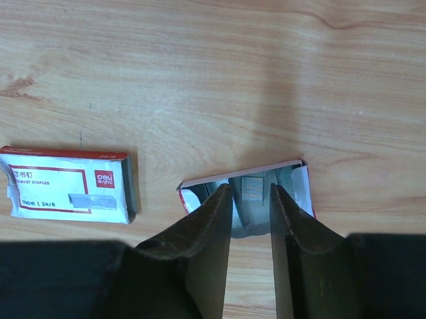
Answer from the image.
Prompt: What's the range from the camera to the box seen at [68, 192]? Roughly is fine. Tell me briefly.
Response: Close to 15cm.

